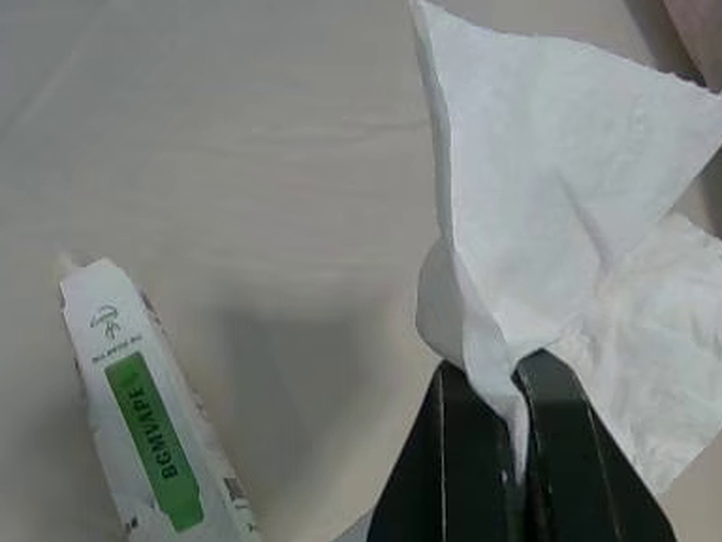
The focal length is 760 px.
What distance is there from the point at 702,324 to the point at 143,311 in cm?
24.7

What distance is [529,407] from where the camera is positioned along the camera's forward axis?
8.3 cm

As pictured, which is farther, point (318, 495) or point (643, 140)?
point (318, 495)

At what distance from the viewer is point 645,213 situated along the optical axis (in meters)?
0.11

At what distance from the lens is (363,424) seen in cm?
32.8

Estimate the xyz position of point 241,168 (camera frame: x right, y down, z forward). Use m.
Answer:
(-0.062, -0.054, 0.409)

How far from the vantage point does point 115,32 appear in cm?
47.6

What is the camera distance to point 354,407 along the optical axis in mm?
333

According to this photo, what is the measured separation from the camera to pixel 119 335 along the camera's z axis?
32.1cm

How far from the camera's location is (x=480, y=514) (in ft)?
0.23

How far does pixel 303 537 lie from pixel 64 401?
4.76 inches

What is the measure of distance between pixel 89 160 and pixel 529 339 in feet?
1.21

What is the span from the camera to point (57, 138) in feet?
1.41

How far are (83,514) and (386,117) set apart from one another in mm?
245

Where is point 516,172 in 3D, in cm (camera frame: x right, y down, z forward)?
(2.1, -1.3, 10.0)

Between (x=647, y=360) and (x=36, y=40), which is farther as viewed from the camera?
(x=36, y=40)

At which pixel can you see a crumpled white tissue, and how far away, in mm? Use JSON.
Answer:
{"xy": [583, 258], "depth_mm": 104}

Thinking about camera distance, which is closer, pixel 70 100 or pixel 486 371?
pixel 486 371
